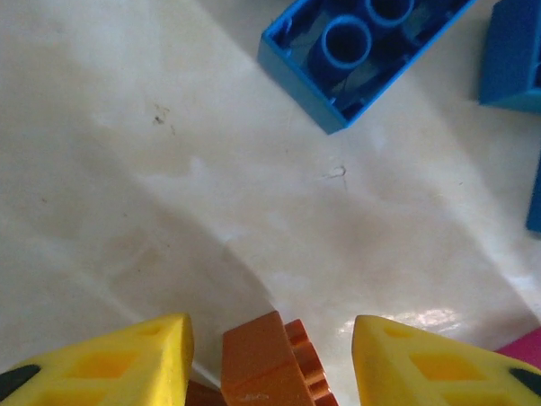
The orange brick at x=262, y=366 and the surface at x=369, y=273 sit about 0.051 m from each other.
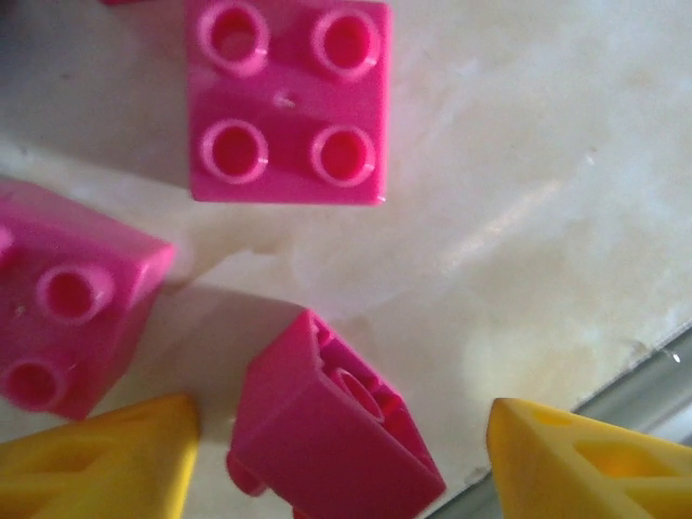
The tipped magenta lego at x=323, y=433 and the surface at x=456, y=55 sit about 0.077 m from each other.
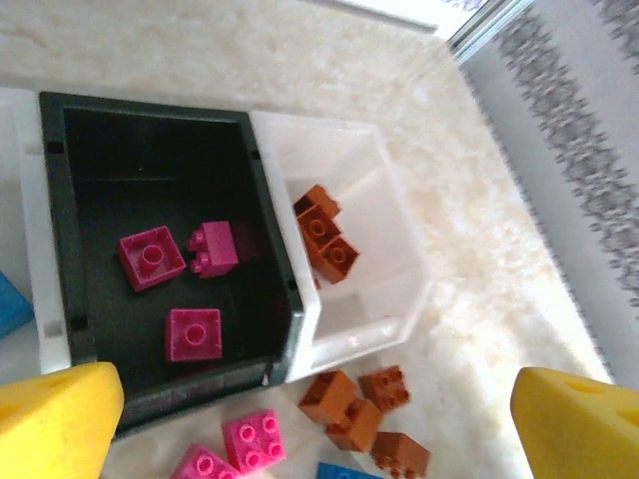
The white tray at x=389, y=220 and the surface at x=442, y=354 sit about 0.159 m from each other.
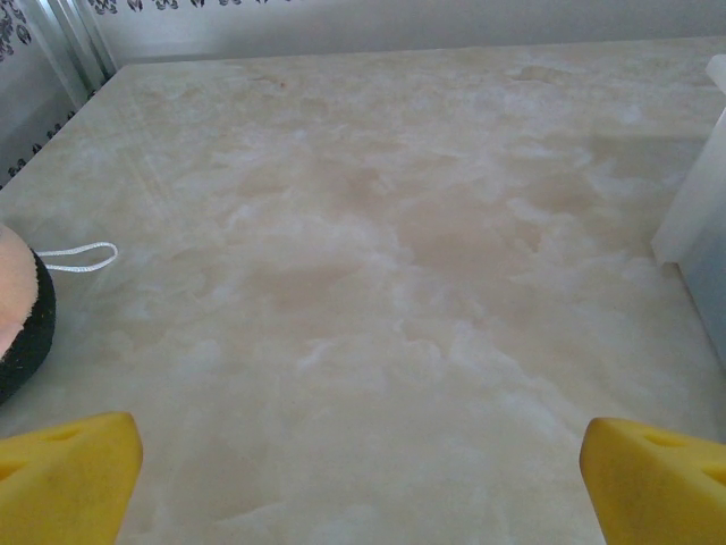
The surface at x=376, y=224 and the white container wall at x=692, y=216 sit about 0.140 m from each other.
